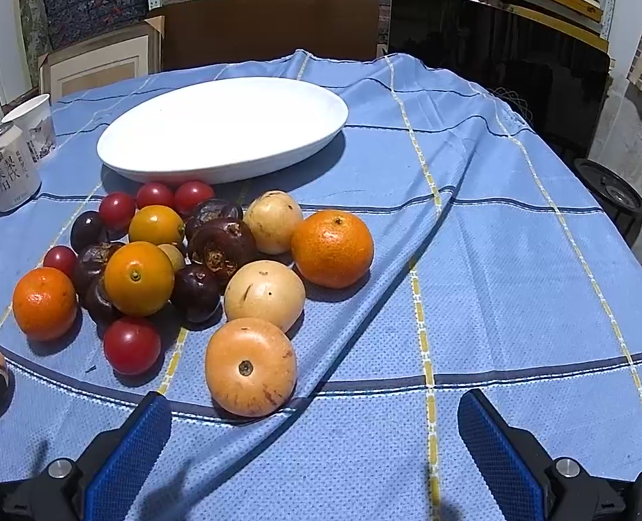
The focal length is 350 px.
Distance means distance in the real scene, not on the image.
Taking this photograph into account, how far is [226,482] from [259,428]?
3.0cm

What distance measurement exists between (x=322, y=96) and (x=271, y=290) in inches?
11.45

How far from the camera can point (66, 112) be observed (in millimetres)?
491

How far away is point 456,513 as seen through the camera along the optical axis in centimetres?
11.6

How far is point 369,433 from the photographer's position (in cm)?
14.7

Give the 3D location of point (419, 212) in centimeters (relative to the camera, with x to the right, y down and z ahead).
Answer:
(7.1, -3.5, 24.9)

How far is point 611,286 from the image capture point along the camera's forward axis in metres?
0.215

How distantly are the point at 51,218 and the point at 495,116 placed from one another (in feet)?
1.787

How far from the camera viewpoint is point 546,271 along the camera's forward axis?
22.6 cm

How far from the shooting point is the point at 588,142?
3.928ft

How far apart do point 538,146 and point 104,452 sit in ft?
1.582

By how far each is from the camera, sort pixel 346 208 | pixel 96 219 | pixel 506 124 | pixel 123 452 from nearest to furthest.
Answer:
pixel 123 452
pixel 96 219
pixel 346 208
pixel 506 124

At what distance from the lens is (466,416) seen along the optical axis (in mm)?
98

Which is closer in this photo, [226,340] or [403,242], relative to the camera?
[226,340]

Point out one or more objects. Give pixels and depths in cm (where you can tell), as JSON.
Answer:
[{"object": "table", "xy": [514, 259], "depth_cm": 23.4}, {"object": "drink can", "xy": [7, 167]}, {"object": "white paper cup", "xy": [31, 123]}, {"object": "empty white oval plate", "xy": [222, 130], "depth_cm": 35.7}, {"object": "cloth", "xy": [371, 304], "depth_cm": 19.3}]

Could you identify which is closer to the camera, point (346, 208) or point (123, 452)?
point (123, 452)

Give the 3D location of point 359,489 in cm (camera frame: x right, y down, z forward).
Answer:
(1.7, 9.7, 12.7)

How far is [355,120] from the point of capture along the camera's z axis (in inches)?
15.69
